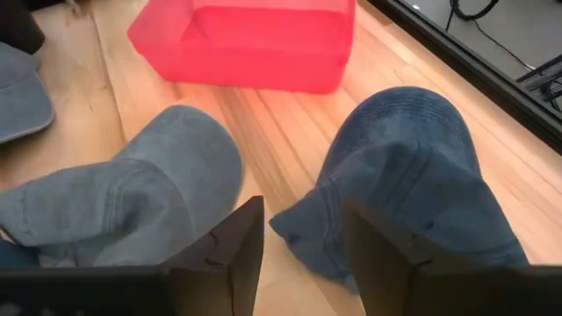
To reach the grey-blue hat seen at (x=140, y=202), the red tray seen at (x=255, y=39) would have to move horizontally in the image, toward the left.
To line the dark blue hat seen at (x=413, y=167) up with the gripper, the robot's other arm would have to move it in this image to the left.
the red tray seen at (x=255, y=39) is the destination; in depth from the camera, the dark blue hat seen at (x=413, y=167) goes farther
In this shot, the vertical image direction of the dark blue hat seen at (x=413, y=167) with respect to the red tray seen at (x=255, y=39) is down.
the depth move for the red tray seen at (x=255, y=39) to reach the grey-blue hat seen at (x=140, y=202), relative to the camera, is closer
